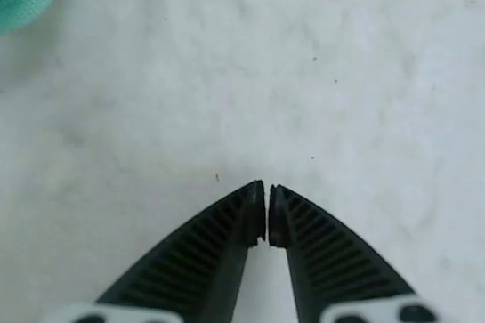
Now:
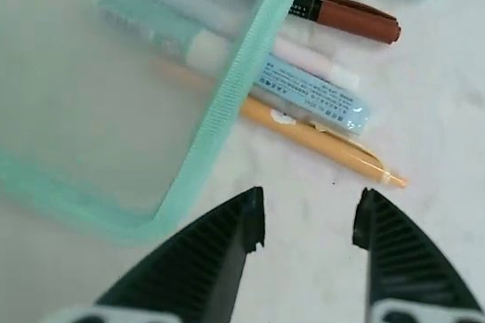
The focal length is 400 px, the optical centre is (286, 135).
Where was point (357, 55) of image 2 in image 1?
out of view
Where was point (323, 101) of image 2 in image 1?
out of view
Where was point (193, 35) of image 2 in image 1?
out of view
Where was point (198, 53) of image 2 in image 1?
out of view
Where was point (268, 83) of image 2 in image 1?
out of view
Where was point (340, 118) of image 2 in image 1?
out of view
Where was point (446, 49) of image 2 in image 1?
out of view
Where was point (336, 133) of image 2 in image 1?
out of view
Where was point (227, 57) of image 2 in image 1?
out of view
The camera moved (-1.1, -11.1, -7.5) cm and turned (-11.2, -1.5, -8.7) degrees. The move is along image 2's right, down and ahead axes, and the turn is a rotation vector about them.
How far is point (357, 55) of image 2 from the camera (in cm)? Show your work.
In image 1: out of view, so can't triangulate
Estimated depth ≈ 21.3 cm
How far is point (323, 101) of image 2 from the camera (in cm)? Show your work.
In image 1: out of view, so can't triangulate
Estimated depth ≈ 20.3 cm
